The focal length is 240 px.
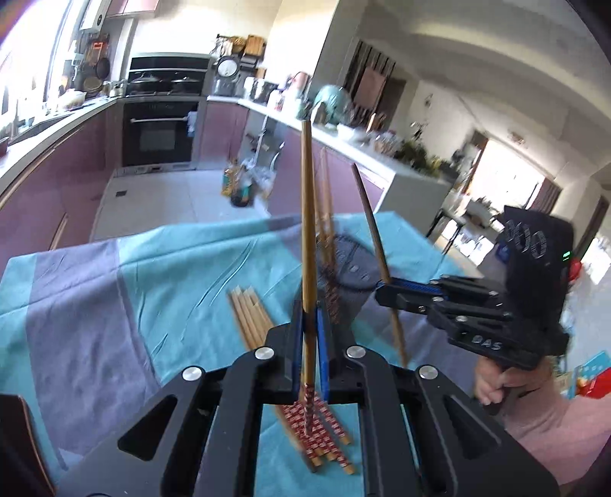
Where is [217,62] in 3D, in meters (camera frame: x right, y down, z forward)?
(-0.965, -1.972, 1.792)

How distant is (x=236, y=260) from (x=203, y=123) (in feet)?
7.085

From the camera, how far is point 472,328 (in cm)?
11.6

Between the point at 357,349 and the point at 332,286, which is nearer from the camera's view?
the point at 357,349

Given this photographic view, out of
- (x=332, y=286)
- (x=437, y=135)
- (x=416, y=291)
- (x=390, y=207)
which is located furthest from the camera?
(x=437, y=135)

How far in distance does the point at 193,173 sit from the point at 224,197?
0.588m

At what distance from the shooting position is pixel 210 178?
210.3 cm

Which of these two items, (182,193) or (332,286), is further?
(182,193)

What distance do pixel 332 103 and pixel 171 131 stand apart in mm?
1482

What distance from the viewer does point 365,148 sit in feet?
3.295

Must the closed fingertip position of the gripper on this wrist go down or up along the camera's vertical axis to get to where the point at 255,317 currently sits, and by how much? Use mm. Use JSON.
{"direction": "down", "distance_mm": 45}

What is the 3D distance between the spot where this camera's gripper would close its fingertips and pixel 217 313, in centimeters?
15.9

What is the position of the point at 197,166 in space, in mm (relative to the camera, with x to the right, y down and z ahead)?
(-1134, -835, 2141)

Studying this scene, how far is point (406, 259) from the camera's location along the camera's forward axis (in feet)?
1.524

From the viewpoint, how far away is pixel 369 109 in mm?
3349

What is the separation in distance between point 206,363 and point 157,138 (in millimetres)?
2290

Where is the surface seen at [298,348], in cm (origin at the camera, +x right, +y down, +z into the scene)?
(-0.3, 3.7, 8.1)

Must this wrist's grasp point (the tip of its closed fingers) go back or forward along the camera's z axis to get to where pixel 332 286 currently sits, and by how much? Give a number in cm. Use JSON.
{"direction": "forward", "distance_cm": 8.3}

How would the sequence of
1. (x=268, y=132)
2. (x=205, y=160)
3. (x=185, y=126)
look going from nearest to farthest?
(x=268, y=132) < (x=185, y=126) < (x=205, y=160)

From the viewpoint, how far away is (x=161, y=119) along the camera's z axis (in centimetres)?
161.1

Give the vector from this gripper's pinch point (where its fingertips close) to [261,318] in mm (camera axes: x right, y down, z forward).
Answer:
(-53, 47, 128)

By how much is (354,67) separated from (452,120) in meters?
3.173

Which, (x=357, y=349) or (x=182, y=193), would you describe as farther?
(x=182, y=193)

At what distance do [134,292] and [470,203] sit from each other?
520.7 centimetres

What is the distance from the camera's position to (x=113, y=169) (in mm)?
1575

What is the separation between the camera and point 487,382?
12.1cm

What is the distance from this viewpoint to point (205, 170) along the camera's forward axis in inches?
87.46
